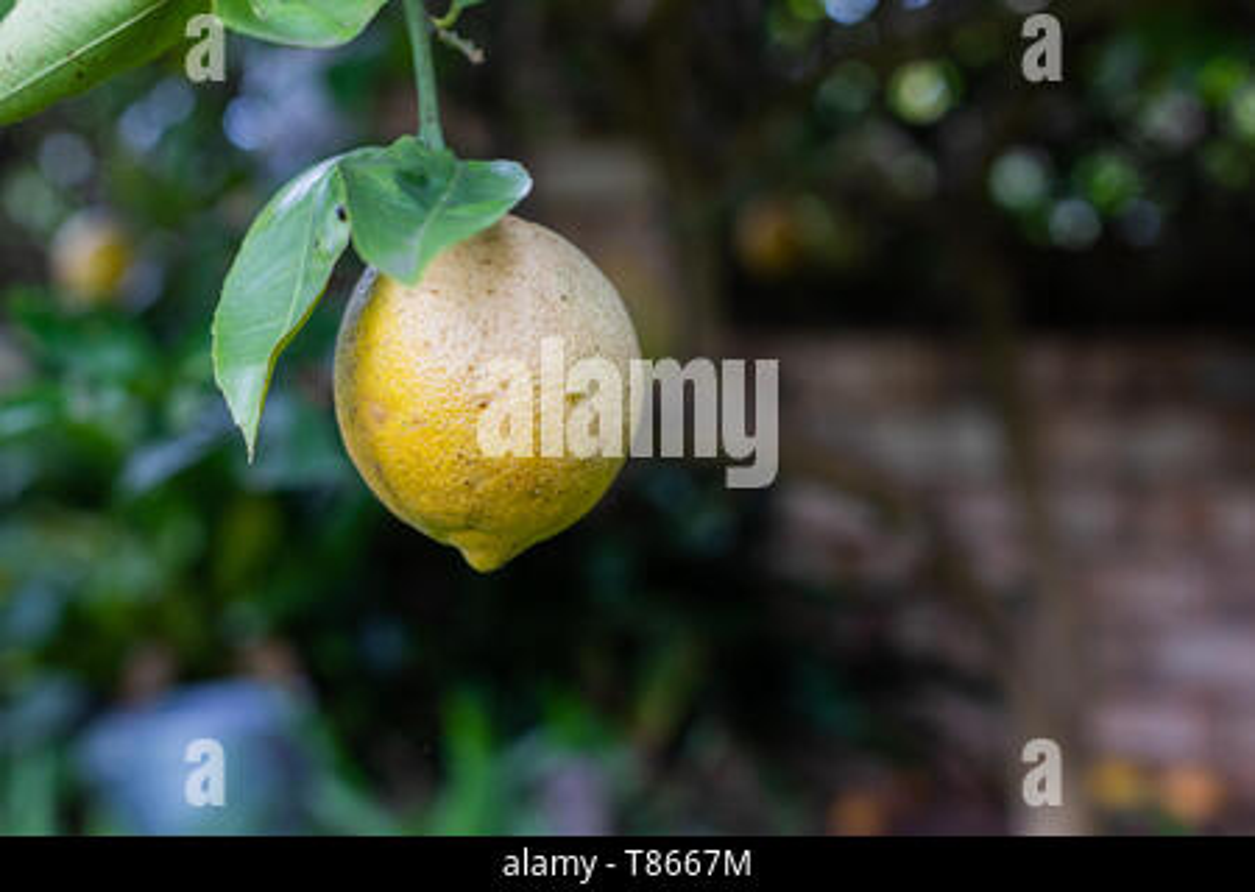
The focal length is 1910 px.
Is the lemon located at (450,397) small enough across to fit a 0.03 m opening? no
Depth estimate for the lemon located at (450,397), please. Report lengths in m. 0.409 m
